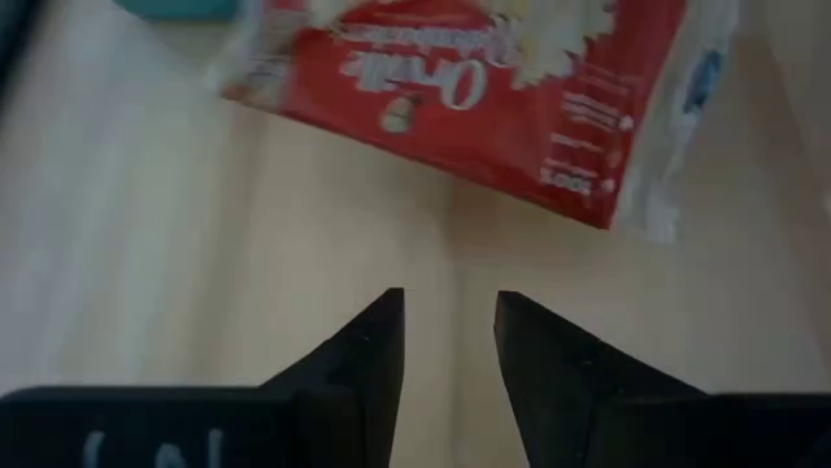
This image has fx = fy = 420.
For the fingers to line up with the held bag located at (481, 78), the hand should shift 9 mm to the right.
The forward offset of the held bag located at (481, 78) from the gripper's fingertips along the gripper's pointing direction is 39 mm.
In image space, the end effector points at the held bag located at (481, 78) after moving up.
